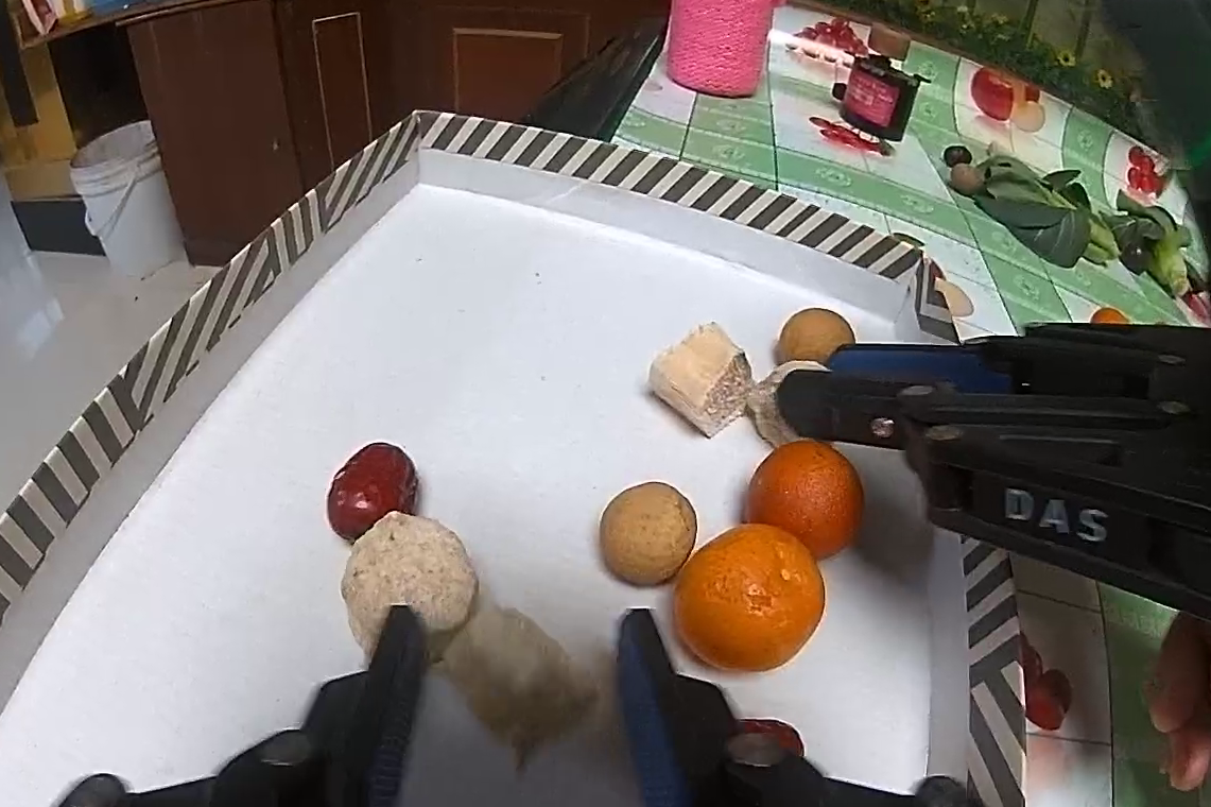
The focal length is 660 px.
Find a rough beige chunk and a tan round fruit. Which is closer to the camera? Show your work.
Rough beige chunk: pixel (704, 375), depth ~ 17.5 cm
Tan round fruit: pixel (651, 519), depth ~ 14.6 cm
Comparison: 14.6 < 17.5
Answer: tan round fruit
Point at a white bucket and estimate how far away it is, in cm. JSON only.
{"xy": [120, 184], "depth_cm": 133.9}
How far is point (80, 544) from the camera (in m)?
0.138
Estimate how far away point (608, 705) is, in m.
0.138
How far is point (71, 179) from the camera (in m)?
1.430
